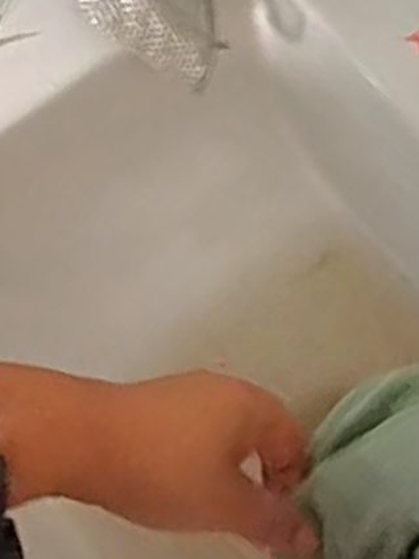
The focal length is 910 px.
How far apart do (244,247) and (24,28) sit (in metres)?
0.185

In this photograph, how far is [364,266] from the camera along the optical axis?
548 millimetres

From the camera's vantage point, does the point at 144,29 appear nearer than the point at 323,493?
No

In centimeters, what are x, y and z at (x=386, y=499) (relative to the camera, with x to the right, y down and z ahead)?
(6.6, 8.2, 34.7)

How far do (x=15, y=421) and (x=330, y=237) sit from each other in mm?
278

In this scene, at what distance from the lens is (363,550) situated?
0.362 metres

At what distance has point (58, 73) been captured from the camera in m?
0.447

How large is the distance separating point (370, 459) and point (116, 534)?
22.6 cm

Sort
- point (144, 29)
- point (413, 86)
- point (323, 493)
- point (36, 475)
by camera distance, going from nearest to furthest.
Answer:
point (36, 475) < point (323, 493) < point (144, 29) < point (413, 86)

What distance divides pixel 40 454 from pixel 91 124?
0.203 meters

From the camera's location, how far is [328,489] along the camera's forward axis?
375mm

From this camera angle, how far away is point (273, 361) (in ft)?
1.845

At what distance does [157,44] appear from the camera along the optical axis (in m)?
0.437

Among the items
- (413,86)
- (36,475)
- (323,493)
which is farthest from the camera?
(413,86)

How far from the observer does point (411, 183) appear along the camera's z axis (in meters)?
0.527

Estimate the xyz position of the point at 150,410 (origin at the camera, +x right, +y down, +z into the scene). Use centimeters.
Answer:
(-2.3, 5.1, 35.8)

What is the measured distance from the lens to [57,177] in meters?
0.478

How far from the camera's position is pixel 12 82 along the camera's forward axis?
17.48 inches

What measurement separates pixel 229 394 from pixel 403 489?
0.081 m

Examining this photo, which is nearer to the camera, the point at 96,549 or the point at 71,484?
the point at 71,484

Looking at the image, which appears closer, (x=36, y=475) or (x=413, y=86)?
(x=36, y=475)

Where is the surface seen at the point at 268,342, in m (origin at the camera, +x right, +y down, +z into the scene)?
(0.036, 0.038, 0.561)
